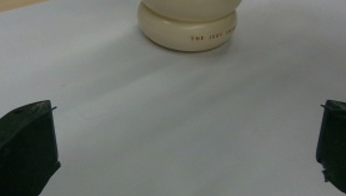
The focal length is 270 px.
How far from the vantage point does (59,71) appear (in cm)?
24.3

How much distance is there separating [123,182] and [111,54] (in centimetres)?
13.7

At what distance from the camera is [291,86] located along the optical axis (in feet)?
0.804

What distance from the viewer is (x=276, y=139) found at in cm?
20.3

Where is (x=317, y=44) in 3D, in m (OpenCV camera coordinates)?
(0.157, -0.059, 0.297)

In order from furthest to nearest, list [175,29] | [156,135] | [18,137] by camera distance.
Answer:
[175,29] > [156,135] > [18,137]

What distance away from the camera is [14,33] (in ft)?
0.926

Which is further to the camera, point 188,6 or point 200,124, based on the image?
point 188,6

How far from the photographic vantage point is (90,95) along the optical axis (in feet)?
0.736

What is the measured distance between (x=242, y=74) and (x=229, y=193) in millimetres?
120

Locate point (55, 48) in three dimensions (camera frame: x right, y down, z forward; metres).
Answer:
(-0.118, -0.050, 0.268)

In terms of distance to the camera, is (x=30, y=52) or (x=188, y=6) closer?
(x=188, y=6)

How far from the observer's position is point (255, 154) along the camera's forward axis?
0.632 feet

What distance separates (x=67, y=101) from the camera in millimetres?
218

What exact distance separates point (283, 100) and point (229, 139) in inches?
2.65

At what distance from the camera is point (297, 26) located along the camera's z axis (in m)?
0.321

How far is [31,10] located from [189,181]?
0.280 m

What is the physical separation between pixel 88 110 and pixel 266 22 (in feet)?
0.776

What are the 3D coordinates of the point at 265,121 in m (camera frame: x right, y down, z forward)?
(0.072, 0.018, 0.214)

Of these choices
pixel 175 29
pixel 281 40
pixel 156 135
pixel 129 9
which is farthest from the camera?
pixel 129 9

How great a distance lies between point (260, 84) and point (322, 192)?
103 millimetres

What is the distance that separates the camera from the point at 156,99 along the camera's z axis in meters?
0.225
